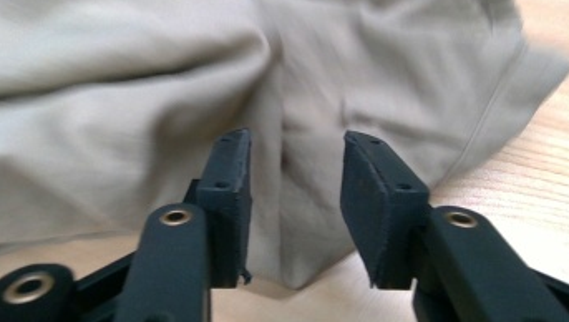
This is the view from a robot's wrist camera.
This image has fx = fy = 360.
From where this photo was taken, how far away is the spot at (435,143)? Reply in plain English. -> In camera coordinates, the spot at (435,143) has a depth of 13.9 cm.
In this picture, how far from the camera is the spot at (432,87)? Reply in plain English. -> In this image, the depth of the spot at (432,87) is roughly 15.1 cm.
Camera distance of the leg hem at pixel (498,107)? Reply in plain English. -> In camera coordinates, the leg hem at pixel (498,107) has a depth of 14.7 cm.
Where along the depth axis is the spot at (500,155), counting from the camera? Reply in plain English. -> Seen from the camera, the spot at (500,155) lies at a depth of 14.8 cm.
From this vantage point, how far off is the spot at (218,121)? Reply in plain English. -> The spot at (218,121) appears at a camera distance of 13.8 cm.
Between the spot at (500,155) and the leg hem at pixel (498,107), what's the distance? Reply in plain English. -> The vector from the spot at (500,155) to the leg hem at pixel (498,107) has a length of 1.9 cm.
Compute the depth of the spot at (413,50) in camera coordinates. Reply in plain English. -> From the viewpoint of this photo, the spot at (413,50) is 16.0 cm away.
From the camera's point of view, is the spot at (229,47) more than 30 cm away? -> no
